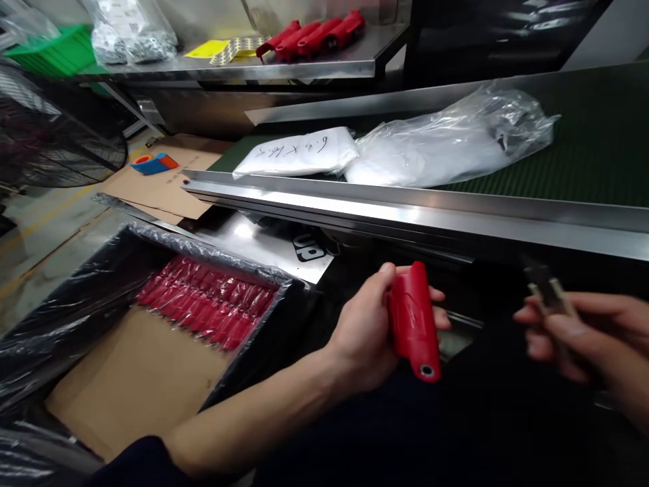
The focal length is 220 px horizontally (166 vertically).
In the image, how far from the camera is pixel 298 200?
379mm

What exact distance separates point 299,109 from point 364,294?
2.168 feet

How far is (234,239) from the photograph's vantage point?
68.9 cm

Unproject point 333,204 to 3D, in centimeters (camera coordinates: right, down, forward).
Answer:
(1.4, -8.3, 34.5)

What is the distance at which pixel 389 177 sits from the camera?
0.318 meters

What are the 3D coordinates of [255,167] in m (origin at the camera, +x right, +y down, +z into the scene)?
(-0.126, -0.186, 0.399)

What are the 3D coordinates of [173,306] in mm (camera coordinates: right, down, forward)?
(-400, 220, 571)

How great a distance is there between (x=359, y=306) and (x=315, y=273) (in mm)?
399

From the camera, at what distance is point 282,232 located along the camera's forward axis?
66.3cm

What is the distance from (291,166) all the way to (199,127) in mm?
751

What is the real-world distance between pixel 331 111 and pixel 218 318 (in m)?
0.742

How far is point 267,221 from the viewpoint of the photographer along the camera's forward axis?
0.691 metres

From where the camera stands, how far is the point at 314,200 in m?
0.363

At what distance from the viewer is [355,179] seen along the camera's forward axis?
0.345 meters

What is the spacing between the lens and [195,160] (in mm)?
821

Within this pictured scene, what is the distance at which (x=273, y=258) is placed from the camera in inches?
24.33

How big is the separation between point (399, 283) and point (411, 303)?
0.026 m

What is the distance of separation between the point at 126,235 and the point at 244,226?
287 mm
